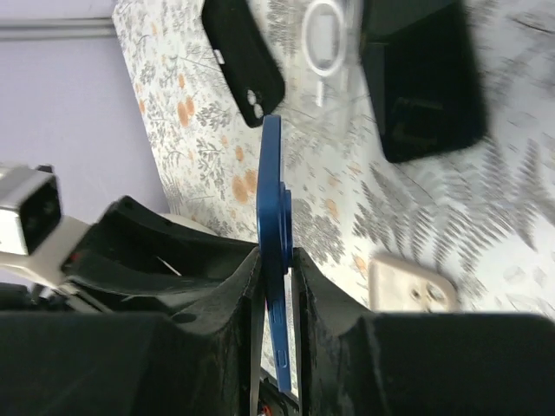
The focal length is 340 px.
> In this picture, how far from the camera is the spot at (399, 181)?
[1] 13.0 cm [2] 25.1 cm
[2] 25.1 cm
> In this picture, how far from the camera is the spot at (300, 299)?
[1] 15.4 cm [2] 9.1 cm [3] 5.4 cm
[2] 9.1 cm
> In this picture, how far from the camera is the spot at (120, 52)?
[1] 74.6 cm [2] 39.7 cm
[1] 74.6 cm
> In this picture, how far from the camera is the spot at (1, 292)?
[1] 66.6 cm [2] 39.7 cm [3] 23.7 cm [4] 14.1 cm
[3] 23.7 cm
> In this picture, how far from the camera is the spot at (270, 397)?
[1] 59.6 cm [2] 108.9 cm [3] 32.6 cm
[1] 59.6 cm
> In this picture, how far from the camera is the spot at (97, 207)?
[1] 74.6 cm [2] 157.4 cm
[1] 74.6 cm
